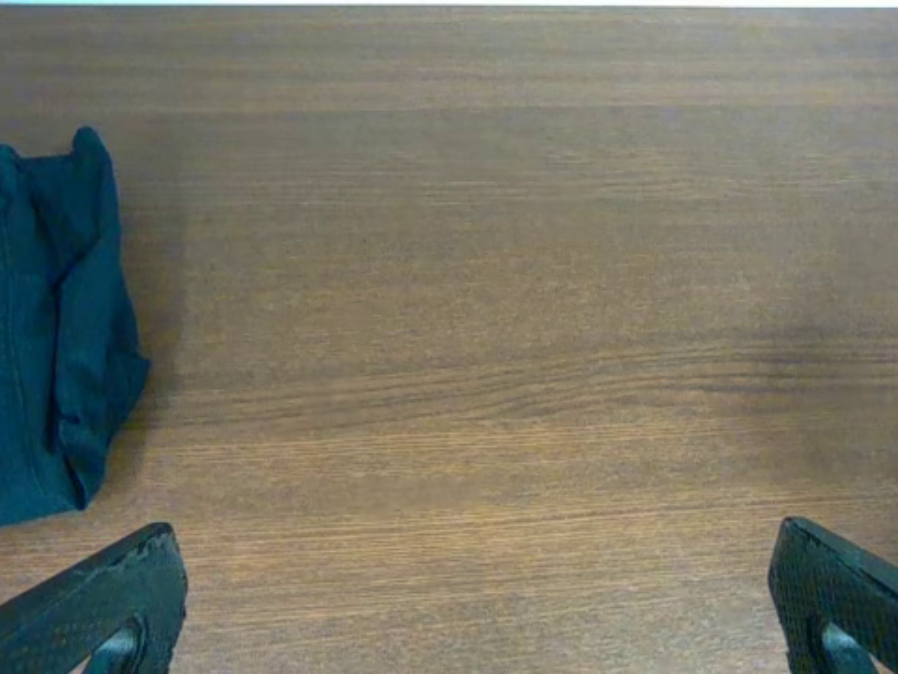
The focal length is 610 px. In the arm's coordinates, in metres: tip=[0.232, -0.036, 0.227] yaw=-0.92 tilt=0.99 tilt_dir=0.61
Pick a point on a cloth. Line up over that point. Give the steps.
Cloth: at (14, 366)
Going straight down, the gripper lands at: (450, 652)
Offset right in the picture ≈ -0.240 m
Offset up in the picture ≈ 0.132 m
Picture right, in the arm's axes = (cos(yaw), sin(yaw)) = (cos(-0.92), sin(-0.92)) = (0.606, -0.796)
Picture up, in the arm's axes = (-sin(yaw), cos(yaw)) = (0.796, 0.606)
Move = offset right × picture right + offset up × picture up = -0.240 × (0.606, -0.796) + 0.132 × (0.796, 0.606) = (-0.040, 0.271) m
New position = tip + move = (0.232, -0.036) + (-0.040, 0.271) = (0.192, 0.235) m
Length of the move = √((-0.040)² + 0.271²) = 0.274 m
Lined up before moving (within 0.02 m)? 0.274 ≥ 0.02, so no
